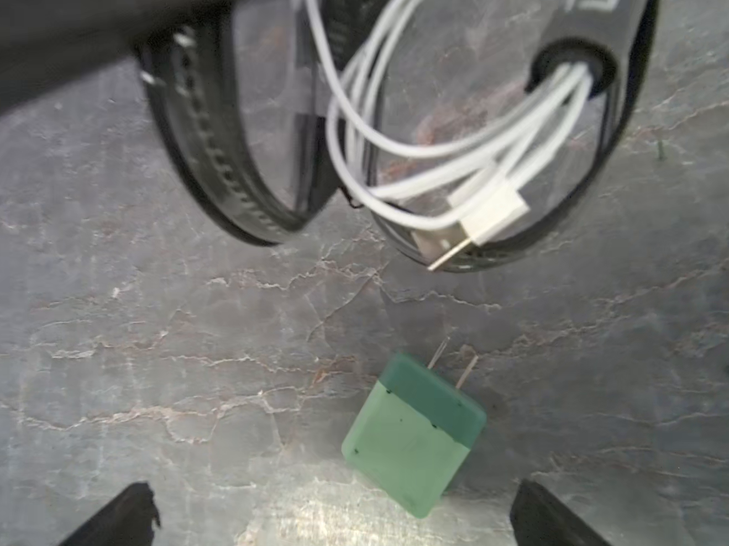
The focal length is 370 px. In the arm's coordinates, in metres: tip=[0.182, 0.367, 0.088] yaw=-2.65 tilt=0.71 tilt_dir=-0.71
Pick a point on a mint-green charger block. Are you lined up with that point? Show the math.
Mint-green charger block: at (411, 438)
Going straight down, the gripper lands at: (374, 459)
Offset right in the picture ≈ 0.015 m
Offset up in the picture ≈ 0.009 m
Picture right, in the arm's axes = (cos(yaw), sin(yaw)) = (cos(-2.65), sin(-2.65)) = (-0.882, -0.472)
Picture up, in the arm's axes = (-sin(yaw), cos(yaw)) = (0.472, -0.882)
Move = offset right * picture right + offset up * picture up = 0.015 * (-0.882, -0.472) + 0.009 * (0.472, -0.882) = (-0.009, -0.015) m
Goal = tip + move = (0.182, 0.367) + (-0.009, -0.015) = (0.173, 0.352) m
Distance to move = sqrt((-0.009)^2 + (-0.015)^2) = 0.017 m
Lined up (within 0.02 m)? 0.017 < 0.02, so yes
